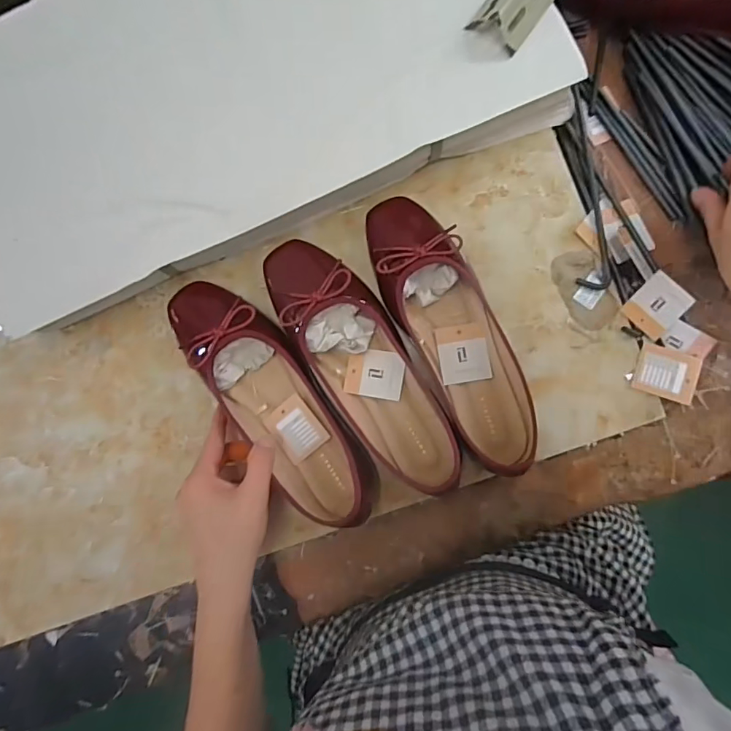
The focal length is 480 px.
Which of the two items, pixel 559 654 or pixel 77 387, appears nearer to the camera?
pixel 559 654

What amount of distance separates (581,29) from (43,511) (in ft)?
2.27

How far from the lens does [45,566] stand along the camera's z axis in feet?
1.49

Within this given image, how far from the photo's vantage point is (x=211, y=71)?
1.398 ft

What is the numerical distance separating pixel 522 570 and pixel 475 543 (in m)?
0.05

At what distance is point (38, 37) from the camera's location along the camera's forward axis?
1.264 feet

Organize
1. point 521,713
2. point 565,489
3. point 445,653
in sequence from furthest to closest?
point 565,489 > point 445,653 > point 521,713

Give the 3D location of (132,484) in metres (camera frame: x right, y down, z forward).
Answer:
(-0.223, 0.113, 0.455)

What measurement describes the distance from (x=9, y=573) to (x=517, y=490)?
0.49 metres

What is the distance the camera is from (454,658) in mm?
286

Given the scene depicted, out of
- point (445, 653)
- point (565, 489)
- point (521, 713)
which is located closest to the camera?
point (521, 713)

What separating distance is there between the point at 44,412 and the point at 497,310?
1.464ft

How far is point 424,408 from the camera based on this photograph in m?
0.43

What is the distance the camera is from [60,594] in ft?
1.49

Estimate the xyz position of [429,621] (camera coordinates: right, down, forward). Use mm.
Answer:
(42, 167, 310)

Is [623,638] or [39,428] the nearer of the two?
[623,638]

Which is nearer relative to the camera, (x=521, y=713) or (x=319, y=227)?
(x=521, y=713)

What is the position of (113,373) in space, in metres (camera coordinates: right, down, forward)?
(-0.248, 0.008, 0.468)

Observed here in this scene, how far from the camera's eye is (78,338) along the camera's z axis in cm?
46.7

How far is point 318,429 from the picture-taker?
0.43m

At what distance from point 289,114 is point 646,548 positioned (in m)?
0.58

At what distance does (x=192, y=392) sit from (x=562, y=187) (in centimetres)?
39.7

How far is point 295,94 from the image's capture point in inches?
17.10
